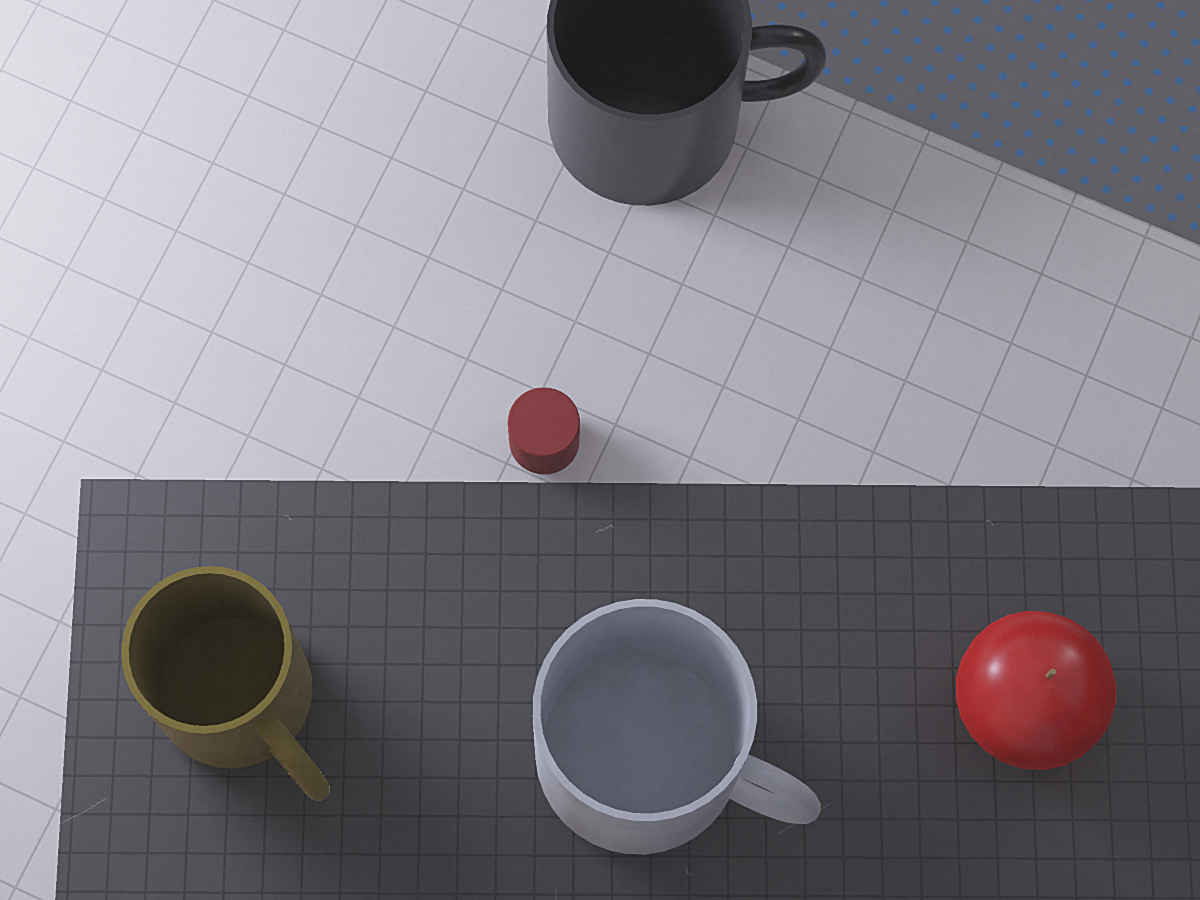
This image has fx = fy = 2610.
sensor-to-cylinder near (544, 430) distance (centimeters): 115.5
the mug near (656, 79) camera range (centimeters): 123.2
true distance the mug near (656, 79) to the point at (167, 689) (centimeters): 36.4
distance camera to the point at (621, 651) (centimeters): 114.2
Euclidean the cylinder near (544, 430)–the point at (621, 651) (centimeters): 10.3
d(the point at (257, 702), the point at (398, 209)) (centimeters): 24.0
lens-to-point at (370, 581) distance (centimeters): 116.7
